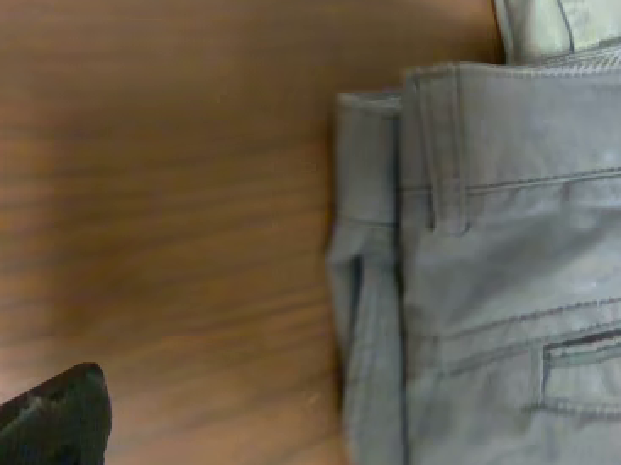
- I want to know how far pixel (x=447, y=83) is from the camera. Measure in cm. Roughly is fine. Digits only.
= 16
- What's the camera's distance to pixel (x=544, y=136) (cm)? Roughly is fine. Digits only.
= 17
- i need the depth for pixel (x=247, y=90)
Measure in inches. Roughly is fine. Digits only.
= 7
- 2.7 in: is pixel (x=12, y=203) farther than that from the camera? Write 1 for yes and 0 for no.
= 1
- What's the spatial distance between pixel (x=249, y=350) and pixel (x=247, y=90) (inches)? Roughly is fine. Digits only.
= 3
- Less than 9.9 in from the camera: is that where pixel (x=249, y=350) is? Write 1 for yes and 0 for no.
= 1
